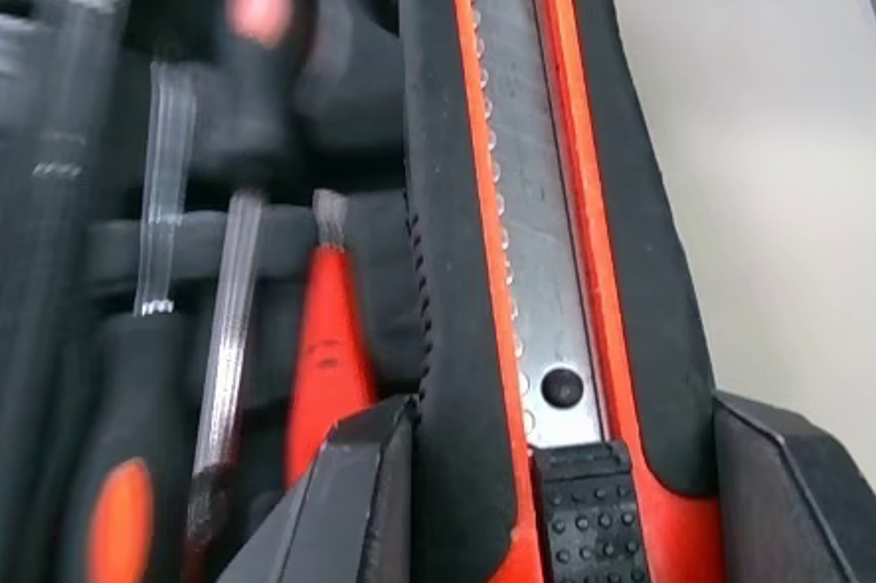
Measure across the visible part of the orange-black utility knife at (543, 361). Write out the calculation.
Physical size ≈ 3.7 cm
Endpoints: (427, 362), (709, 360)
Size in pixels = √((709 − 427)² + (362 − 360)²) = 282 px
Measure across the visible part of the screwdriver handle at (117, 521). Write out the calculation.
Physical size ≈ 2.2 cm
Endpoints: (69, 519), (183, 524)
Size in pixels = √((183 − 69)² + (524 − 519)²) = 114 px
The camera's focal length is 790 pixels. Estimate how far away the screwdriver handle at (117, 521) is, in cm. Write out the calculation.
Depth = focal length × physical size ÷ size in pixels = 790 × 2.2 ÷ 114 = 15.2 cm
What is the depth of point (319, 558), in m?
0.066
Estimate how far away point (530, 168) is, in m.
0.113
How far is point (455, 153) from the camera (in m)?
0.112
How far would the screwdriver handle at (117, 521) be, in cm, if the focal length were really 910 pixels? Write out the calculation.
Depth = focal length × physical size ÷ size in pixels = 910 × 2.2 ÷ 114 = 17.6 cm
